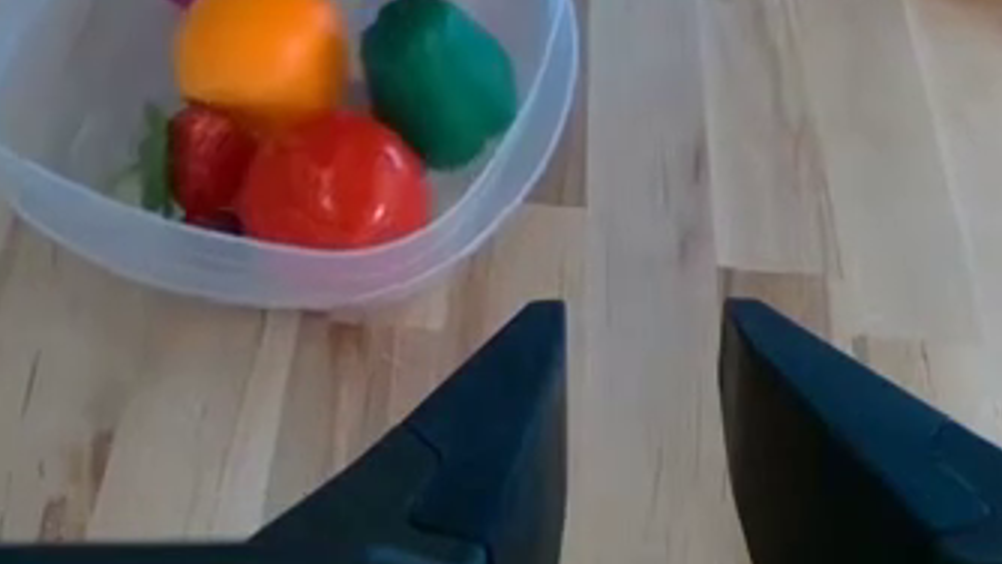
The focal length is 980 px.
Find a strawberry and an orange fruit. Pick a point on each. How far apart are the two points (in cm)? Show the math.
Strawberry: at (208, 142), depth ~ 28.8 cm
Orange fruit: at (262, 31), depth ~ 28.4 cm
Offset in the image plane ~ 3.7 cm
Depth offset = 28.8 - 28.4 = 0.4 cm
Straight-line distance = sqrt(offset in the image plane**2 + depth offset**2) = sqrt(3.7**2 + 0.4**2) = 3.7 cm
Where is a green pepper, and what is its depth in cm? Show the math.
Position in the image: (436, 61)
Opposite edges: (376, 21), (496, 134)
Size in pixels = sqrt((496 - 376)**2 + (134 - 21)**2) = 165 px
Real size ~ 5.0 cm
Distance from the camera = focal length * real size / size in pixels = 980 * 5.0 / 165 = 29.7 cm
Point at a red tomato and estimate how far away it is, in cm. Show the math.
Position in the image: (337, 175)
Opposite edges: (247, 180), (424, 180)
Size in pixels = 424 - 247 = 177 px
Real size ~ 5.1 cm
Distance from the camera = focal length * real size / size in pixels = 980 * 5.1 / 177 = 28.2 cm
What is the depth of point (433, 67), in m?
0.290
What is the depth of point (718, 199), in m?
0.341
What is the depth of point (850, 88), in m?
0.379
